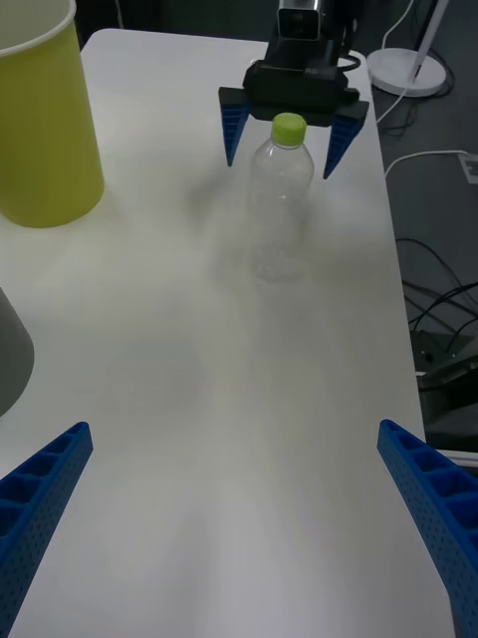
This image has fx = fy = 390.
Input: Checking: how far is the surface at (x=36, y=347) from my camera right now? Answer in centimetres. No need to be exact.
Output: 44 cm.
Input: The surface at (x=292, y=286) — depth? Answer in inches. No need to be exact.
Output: 19 in.
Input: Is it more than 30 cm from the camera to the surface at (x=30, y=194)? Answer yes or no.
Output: Yes.
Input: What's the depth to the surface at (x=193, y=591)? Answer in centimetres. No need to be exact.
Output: 32 cm.
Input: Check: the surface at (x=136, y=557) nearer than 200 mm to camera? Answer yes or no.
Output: No.
